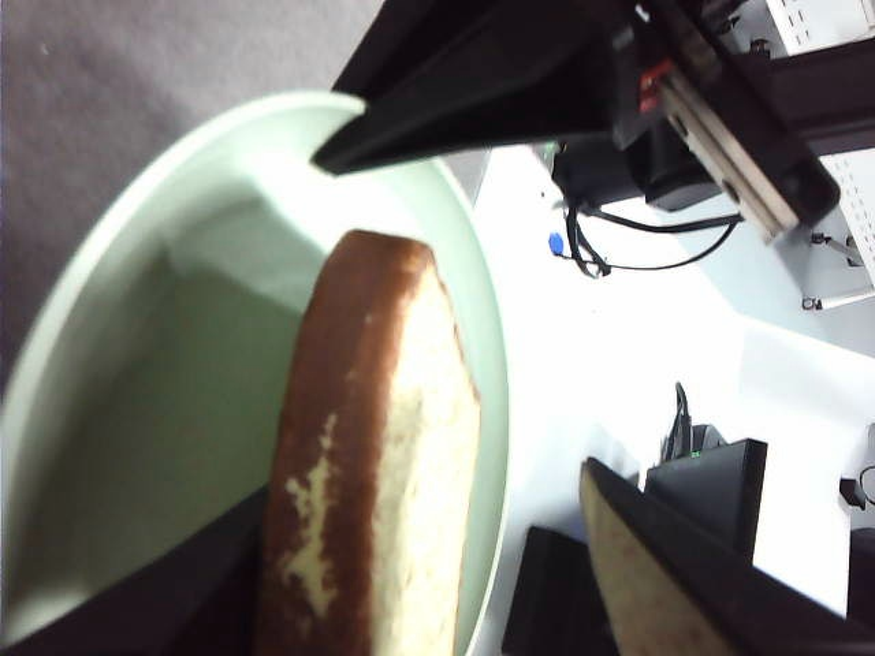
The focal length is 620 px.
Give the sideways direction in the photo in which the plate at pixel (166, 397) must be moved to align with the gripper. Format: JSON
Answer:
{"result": "right"}
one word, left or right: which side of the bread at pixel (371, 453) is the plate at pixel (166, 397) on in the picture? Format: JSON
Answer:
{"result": "left"}
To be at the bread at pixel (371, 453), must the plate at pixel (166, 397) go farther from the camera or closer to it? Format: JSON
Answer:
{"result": "closer"}
